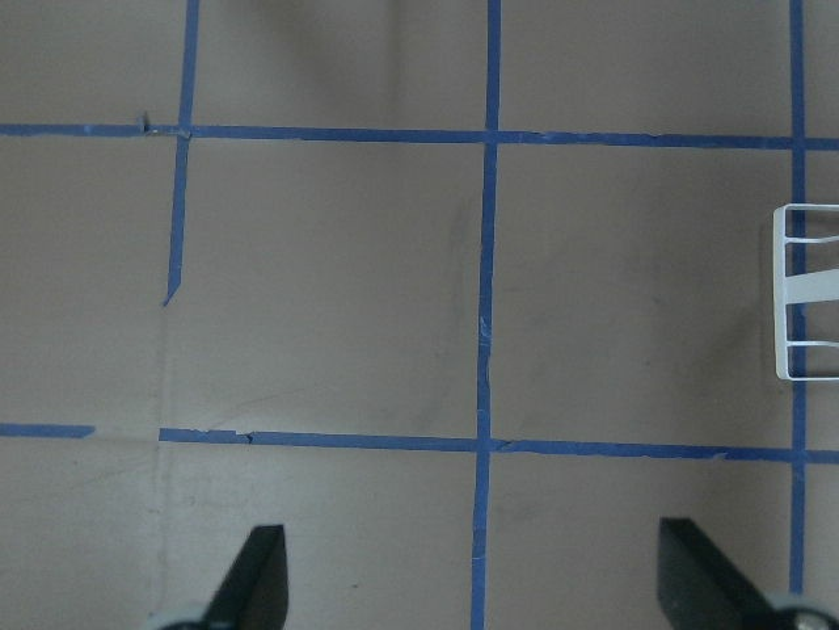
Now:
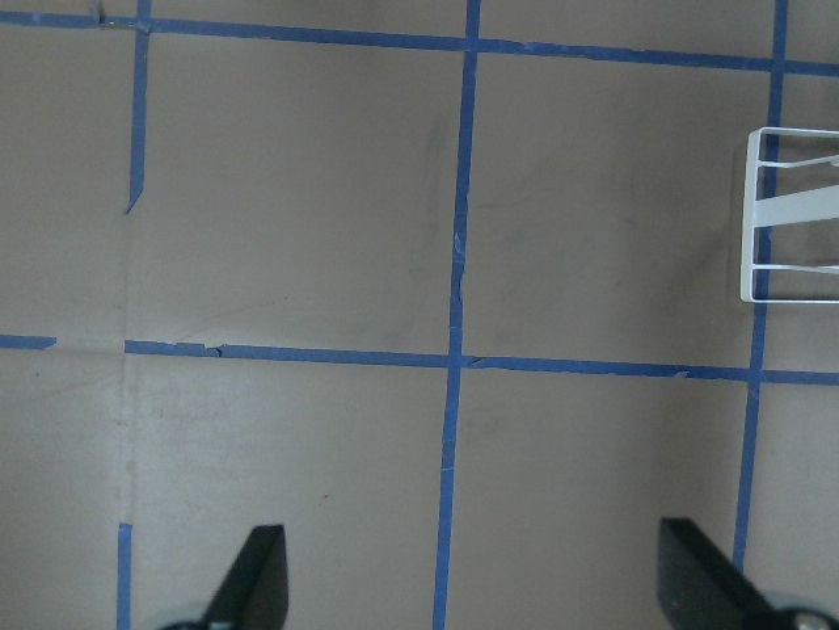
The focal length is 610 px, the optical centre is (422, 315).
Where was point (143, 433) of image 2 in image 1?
[175, 521]
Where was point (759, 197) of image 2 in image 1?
[789, 273]
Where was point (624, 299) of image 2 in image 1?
[655, 380]
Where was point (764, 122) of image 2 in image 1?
[789, 199]
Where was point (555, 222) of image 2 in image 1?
[580, 303]
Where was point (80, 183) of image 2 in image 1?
[122, 277]
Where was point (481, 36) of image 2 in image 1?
[501, 128]
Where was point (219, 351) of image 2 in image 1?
[250, 437]
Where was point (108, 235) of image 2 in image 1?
[146, 326]
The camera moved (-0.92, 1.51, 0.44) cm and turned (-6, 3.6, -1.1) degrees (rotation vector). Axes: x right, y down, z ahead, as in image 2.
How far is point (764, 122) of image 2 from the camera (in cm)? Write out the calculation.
Match in image 1: (789, 199)
Lens distortion: small
Without the rotation = (789, 199) rotated by (6, -3.6, 1.1) degrees = (750, 143)
Shift in y = 143 - 122 = 21 px
Pixels from centre = 143 - 315 = -172 px
Depth = (focal length × move down - pixels from centre × move ahead) / shift = (610 × 1.51 - (-172) × 0.44) / 21 = (921.1 - (-75.68)) / 21 = 996.78 / 21 = 47.5 cm
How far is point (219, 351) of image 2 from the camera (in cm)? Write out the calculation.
Match in image 1: (250, 437)
Lens distortion: small
Without the rotation = (250, 437) rotated by (6, -3.6, 1.1) degrees = (209, 370)
Shift in y = 370 - 351 = 19 px
Pixels from centre = 370 - 315 = 55 px
Depth = (focal length × move down - pixels from centre × move ahead) / shift = (610 × 1.51 - 55 × 0.44) / 19 = (921.1 - 24.2) / 19 = 896.9 / 19 = 47.2 cm
